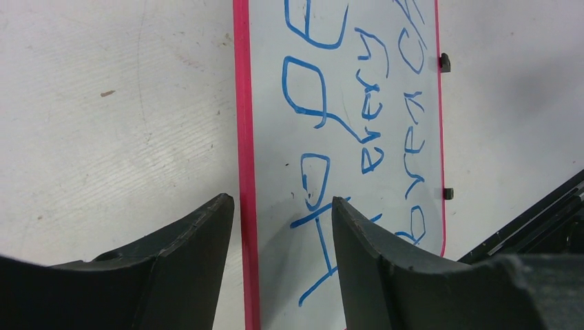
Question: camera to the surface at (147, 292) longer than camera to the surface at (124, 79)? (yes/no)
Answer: no

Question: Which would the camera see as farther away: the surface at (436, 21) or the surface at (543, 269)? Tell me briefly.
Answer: The surface at (436, 21).

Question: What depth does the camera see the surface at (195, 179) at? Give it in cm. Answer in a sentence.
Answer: The depth is 29.1cm.

